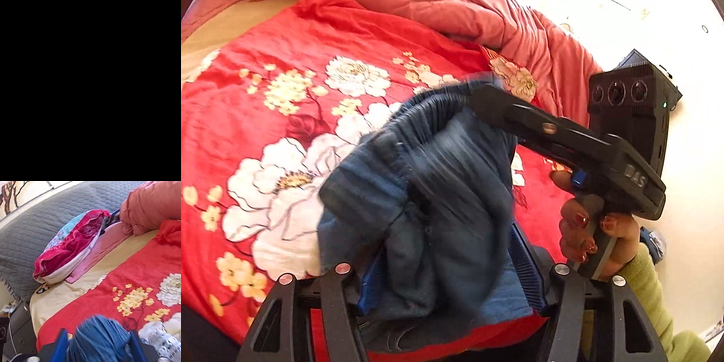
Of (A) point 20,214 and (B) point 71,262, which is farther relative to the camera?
(A) point 20,214

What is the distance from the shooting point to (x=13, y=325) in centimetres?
88.5

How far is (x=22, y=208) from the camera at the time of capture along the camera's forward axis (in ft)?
3.788

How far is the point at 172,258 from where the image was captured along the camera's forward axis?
0.380 metres

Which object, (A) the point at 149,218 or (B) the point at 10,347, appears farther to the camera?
(B) the point at 10,347

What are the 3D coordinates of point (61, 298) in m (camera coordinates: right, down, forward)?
(-0.127, 0.115, 0.612)

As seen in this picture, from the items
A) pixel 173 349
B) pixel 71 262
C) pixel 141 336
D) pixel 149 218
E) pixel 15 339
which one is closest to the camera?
pixel 173 349

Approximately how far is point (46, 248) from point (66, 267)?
195 mm

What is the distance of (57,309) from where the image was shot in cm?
53.1

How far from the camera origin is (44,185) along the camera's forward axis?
1.204 m

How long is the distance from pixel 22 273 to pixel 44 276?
36.8 cm

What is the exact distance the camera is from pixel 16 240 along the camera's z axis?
977 millimetres

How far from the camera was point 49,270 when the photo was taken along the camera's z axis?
28.24 inches

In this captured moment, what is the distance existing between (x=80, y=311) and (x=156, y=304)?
0.218 m

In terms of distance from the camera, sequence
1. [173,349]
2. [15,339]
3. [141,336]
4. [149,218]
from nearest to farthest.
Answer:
[173,349], [141,336], [149,218], [15,339]

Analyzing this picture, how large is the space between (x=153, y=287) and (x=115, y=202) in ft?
3.908

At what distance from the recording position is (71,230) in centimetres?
88.7

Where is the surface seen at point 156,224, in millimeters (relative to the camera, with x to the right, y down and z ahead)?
(323, -247, 644)

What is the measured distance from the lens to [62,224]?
110.4 centimetres

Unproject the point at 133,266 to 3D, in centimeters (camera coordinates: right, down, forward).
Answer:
(13.8, -1.8, 44.9)

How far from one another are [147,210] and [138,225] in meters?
0.143

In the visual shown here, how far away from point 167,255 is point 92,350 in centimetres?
39.8

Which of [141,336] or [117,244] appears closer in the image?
[141,336]
